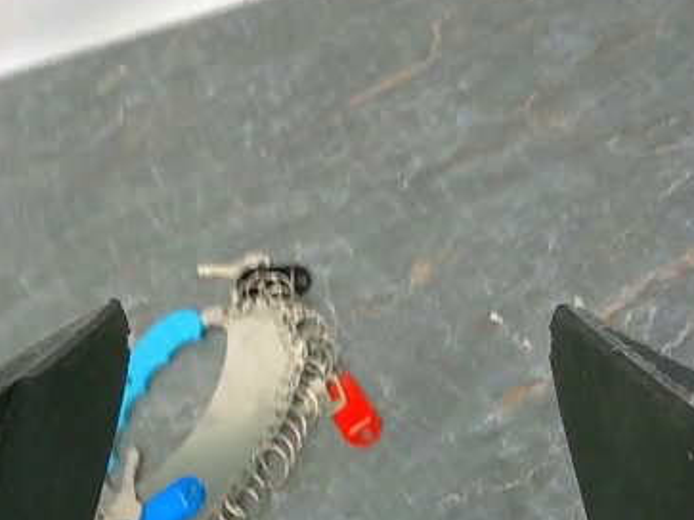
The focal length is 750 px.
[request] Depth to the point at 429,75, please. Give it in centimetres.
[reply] 56.8 cm
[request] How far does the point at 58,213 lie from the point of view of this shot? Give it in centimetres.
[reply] 57.9 cm
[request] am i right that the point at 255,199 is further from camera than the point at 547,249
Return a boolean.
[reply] true
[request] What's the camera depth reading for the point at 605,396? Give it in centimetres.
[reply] 12.2 cm
